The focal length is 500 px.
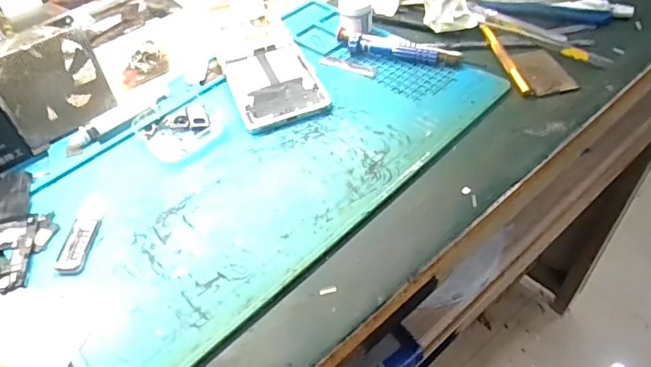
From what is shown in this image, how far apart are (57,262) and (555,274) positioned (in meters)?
0.998

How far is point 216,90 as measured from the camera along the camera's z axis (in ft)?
1.462

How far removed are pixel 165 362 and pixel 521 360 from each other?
37.00 inches

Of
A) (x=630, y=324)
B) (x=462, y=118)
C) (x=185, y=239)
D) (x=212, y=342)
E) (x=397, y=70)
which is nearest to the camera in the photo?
(x=212, y=342)

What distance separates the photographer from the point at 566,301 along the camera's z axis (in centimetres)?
105.5

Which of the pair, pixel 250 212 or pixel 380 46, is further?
pixel 380 46

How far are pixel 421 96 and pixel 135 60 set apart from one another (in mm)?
279

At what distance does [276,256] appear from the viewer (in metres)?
0.328

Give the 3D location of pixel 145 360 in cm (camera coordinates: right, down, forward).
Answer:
(-10.4, 10.2, 28.7)

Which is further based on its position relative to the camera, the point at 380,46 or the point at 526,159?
the point at 380,46

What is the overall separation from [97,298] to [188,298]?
0.061 m

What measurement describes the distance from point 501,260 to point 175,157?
317 millimetres

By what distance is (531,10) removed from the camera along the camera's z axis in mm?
475

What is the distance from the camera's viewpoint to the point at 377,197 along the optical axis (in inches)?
13.88

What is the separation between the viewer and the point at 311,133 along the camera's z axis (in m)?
0.406

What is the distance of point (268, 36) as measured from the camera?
0.492m

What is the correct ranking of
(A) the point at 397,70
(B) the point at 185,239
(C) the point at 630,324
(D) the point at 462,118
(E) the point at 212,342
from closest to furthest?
(E) the point at 212,342 < (B) the point at 185,239 < (D) the point at 462,118 < (A) the point at 397,70 < (C) the point at 630,324

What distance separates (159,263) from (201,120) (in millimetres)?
137

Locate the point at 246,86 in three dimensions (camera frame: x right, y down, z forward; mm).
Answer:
(-70, -86, 441)

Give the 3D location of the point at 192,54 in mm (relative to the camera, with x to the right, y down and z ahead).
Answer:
(-131, -127, 492)

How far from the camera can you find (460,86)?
16.97 inches

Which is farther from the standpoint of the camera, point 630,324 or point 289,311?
point 630,324

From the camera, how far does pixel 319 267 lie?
0.321 m
